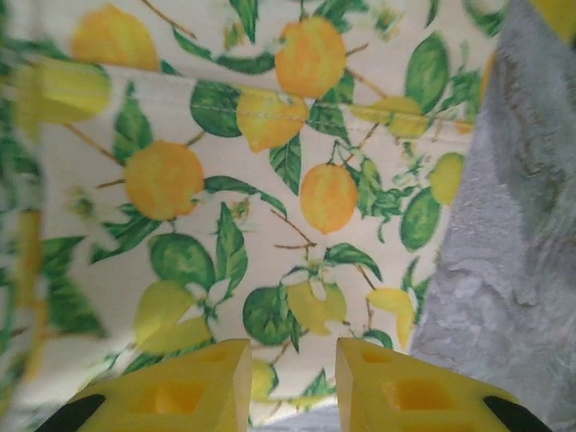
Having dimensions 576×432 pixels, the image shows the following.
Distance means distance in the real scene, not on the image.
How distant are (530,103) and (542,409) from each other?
0.314 meters

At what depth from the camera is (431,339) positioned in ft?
0.761

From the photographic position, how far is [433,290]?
0.707 ft

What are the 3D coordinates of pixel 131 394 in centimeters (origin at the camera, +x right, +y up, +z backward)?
(-2.7, -3.1, -6.5)

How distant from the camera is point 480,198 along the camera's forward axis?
211 millimetres

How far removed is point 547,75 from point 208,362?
22.9 cm

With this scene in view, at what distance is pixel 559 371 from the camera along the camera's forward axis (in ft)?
1.156

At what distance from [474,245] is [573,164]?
97 mm

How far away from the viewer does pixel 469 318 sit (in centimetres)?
24.6

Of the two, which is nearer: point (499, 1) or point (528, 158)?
point (499, 1)

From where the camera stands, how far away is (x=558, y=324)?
1.043ft

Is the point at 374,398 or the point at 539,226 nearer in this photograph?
the point at 374,398

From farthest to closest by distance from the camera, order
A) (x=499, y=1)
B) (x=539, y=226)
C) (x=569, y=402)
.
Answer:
(x=569, y=402)
(x=539, y=226)
(x=499, y=1)

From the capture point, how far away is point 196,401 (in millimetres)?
71

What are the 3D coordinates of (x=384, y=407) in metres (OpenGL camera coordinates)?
(0.015, -0.031, -0.061)

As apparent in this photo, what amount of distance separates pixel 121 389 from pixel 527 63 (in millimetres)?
227

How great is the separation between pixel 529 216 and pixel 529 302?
0.079 meters

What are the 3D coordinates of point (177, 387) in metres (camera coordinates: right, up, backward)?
(-0.021, -0.032, -0.071)

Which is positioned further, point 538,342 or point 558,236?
point 538,342

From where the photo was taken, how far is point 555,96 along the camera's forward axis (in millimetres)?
214

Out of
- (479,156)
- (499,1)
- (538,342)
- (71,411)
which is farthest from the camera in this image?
(538,342)

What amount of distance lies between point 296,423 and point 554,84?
0.230 m

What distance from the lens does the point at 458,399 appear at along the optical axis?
0.063 meters
